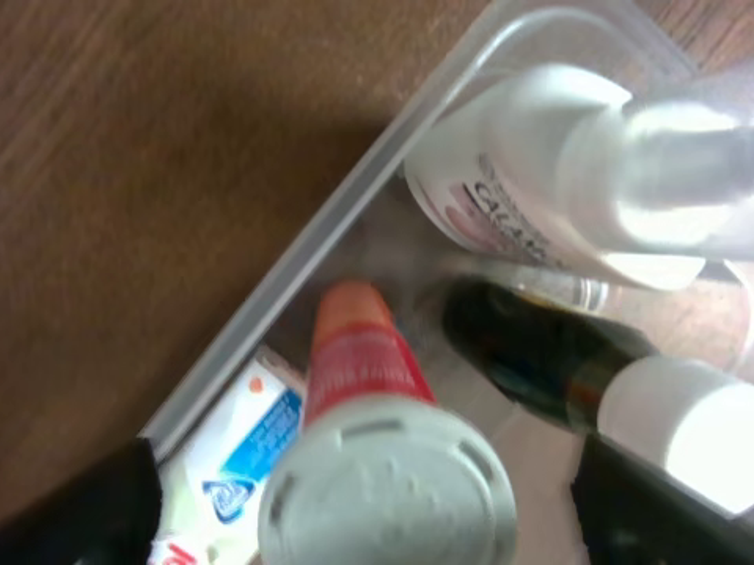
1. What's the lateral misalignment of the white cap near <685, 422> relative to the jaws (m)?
right by 0.061 m
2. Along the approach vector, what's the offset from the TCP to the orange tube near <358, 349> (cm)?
around 1.5 cm
